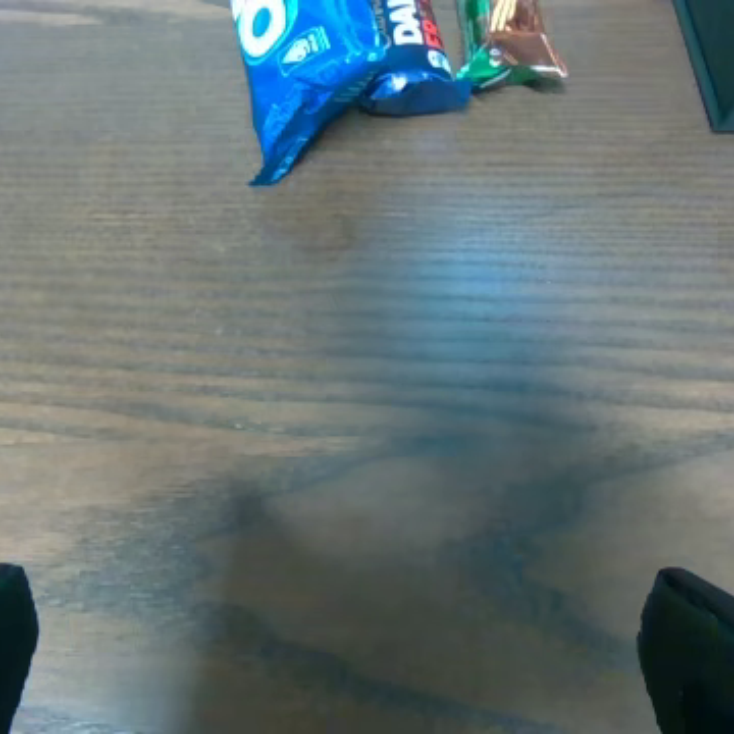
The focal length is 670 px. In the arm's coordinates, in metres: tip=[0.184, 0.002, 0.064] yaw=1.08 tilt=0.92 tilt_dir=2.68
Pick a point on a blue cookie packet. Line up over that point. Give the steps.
Blue cookie packet: pixel (310, 39)
Where the gripper would land: (337, 642)
Error right in the picture ≈ -0.007 m
Error up in the picture ≈ 0.163 m
Picture right, in the arm's axes = (cos(yaw), sin(yaw)) = (cos(1.08), sin(1.08)) = (0.471, 0.882)
Picture up, in the arm's axes = (-sin(yaw), cos(yaw)) = (-0.882, 0.471)
Move = error right · picture right + error up · picture up = -0.007 · (0.471, 0.882) + 0.163 · (-0.882, 0.471) = (-0.147, 0.071) m
Target = tip + move = (0.184, 0.002) + (-0.147, 0.071) = (0.037, 0.073) m
Length of the move = √((-0.147)² + 0.071²) = 0.163 m
Already lined up (within 0.02 m)? 0.163 ≥ 0.02, so no
